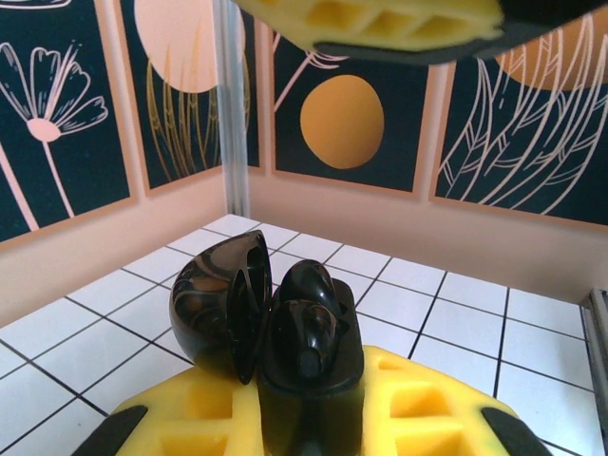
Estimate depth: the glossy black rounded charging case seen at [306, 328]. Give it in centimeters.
It's about 6.8 cm away.
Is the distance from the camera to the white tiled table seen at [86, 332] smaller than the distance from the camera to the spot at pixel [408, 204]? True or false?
True.
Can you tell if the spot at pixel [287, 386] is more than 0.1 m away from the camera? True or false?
False.
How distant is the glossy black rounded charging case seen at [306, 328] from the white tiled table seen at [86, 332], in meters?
About 0.538 m apart.
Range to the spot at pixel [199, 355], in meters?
0.066 m or so.
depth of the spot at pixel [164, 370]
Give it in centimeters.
44.9 cm.
